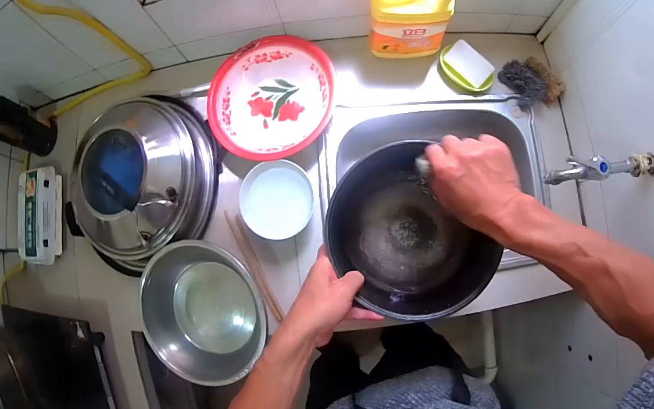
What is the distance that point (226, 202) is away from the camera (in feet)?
2.300

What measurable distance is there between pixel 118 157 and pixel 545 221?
0.684 m

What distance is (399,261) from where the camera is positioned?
0.573 m

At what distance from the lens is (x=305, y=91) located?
2.276 feet

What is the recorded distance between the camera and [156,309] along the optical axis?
0.608m

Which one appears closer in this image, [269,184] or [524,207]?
[524,207]

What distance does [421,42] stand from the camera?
0.630 m

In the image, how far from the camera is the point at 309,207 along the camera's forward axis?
635 mm

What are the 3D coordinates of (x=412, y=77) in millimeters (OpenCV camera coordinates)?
(174, -266, 698)

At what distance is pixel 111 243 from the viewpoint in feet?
2.193

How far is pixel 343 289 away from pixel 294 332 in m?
0.076

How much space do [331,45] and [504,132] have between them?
0.414m

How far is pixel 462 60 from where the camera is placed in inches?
25.71

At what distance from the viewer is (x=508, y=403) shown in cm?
116.6

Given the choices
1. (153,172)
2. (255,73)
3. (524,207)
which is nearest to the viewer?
(524,207)

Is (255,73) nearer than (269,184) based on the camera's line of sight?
No

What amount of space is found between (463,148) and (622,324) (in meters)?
0.262

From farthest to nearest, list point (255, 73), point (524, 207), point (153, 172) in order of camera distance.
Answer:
point (255, 73)
point (153, 172)
point (524, 207)

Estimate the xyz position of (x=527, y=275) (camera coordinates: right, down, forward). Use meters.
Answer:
(0.396, 0.151, 0.629)

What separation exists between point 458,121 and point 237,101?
18.21 inches

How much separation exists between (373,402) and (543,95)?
683 millimetres

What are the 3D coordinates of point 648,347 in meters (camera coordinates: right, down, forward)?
(0.297, 0.150, 0.218)
